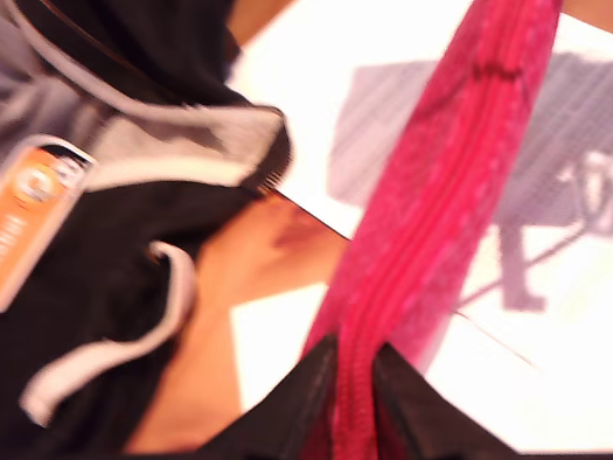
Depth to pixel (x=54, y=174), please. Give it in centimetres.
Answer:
30.6 cm
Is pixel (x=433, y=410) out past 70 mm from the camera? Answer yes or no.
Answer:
yes
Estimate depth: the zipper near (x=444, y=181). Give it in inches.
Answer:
5.1 in
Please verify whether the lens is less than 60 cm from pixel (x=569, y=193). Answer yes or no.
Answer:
yes
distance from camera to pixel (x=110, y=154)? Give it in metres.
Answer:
0.326 m
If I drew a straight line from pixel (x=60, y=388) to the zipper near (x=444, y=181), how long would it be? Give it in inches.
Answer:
7.6 in
